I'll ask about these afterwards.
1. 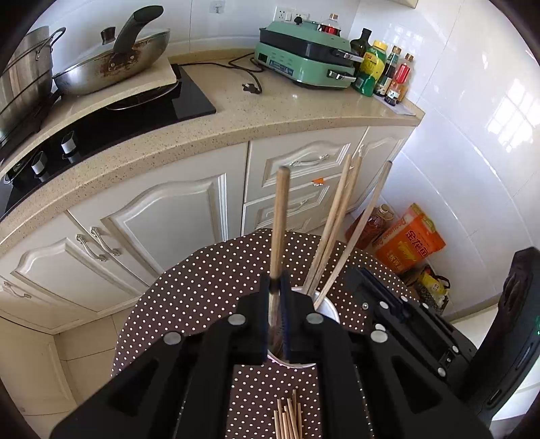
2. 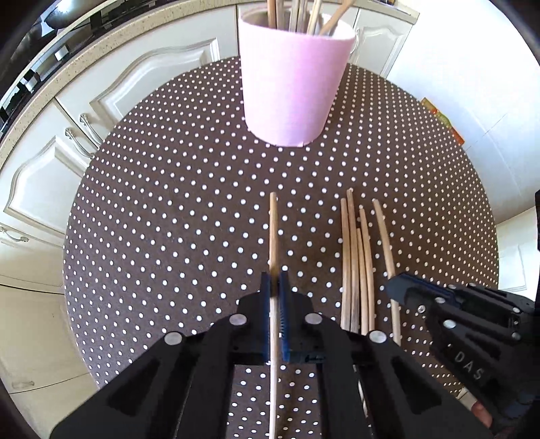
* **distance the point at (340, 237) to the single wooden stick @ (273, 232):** 0.050 metres
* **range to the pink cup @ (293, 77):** 0.103 metres
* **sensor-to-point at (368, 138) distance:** 0.174 metres
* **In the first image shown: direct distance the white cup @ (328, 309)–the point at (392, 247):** 0.976 metres
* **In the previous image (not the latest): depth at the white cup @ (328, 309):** 0.188 metres
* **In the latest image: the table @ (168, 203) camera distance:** 0.145 metres
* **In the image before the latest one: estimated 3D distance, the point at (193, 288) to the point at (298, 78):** 0.574 metres
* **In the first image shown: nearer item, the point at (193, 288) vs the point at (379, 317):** The point at (379, 317)
